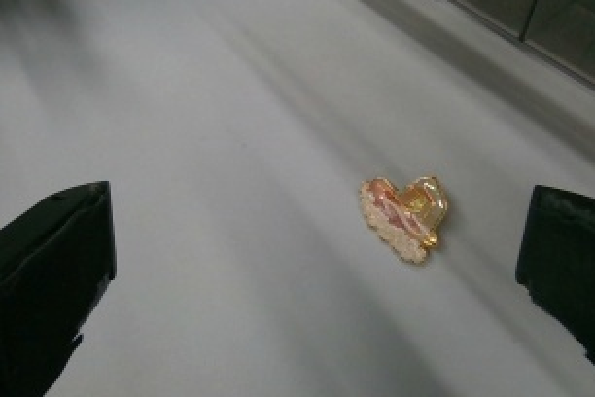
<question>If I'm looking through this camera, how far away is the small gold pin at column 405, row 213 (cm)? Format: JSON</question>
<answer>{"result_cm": 16.3}</answer>
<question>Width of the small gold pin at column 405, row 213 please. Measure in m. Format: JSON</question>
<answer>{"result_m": 0.028}</answer>
